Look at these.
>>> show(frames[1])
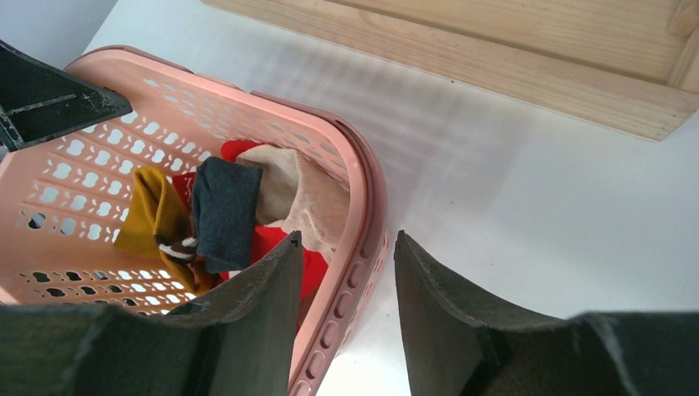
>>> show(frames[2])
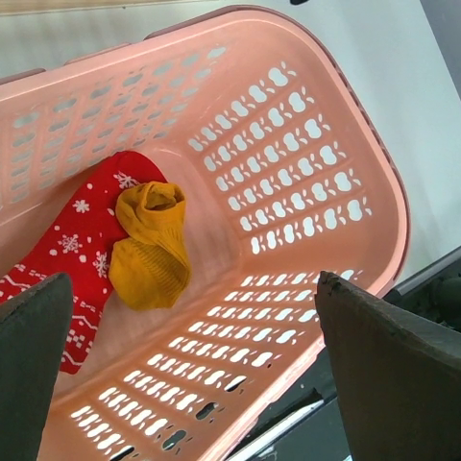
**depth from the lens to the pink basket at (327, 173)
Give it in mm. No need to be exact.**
310

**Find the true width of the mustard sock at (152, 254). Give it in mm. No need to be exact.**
60

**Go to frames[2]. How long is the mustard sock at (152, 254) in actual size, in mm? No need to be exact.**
110

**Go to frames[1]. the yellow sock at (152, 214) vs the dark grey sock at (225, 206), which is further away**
yellow sock

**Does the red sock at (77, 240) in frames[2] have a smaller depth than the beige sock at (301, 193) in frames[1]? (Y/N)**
N

